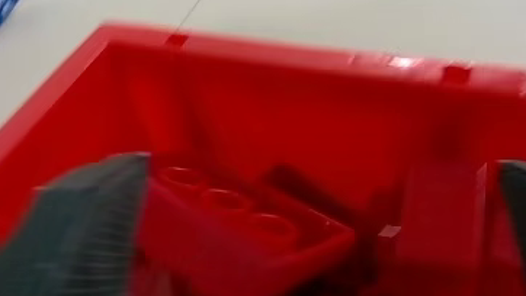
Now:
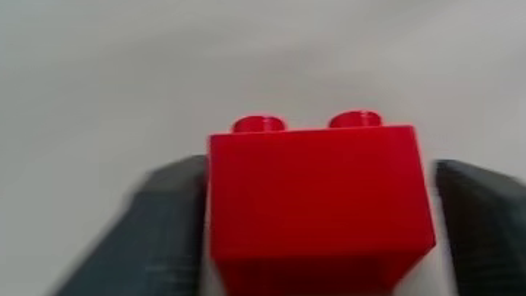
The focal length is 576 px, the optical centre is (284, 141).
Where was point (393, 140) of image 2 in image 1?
moved
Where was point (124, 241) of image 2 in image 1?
on the gripper
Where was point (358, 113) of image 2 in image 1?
moved
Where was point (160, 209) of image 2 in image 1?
on the gripper
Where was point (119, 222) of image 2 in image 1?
on the gripper
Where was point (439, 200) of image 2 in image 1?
on the gripper
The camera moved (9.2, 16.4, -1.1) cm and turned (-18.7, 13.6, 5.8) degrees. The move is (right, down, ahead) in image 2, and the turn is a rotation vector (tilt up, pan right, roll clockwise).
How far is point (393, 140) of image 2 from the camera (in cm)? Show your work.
In image 1: it moved, so can't triangulate
Estimated depth ≈ 9.5 cm
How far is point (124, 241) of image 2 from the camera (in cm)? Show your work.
In image 1: it moves with the camera, so can't triangulate
Estimated depth ≈ 7.5 cm
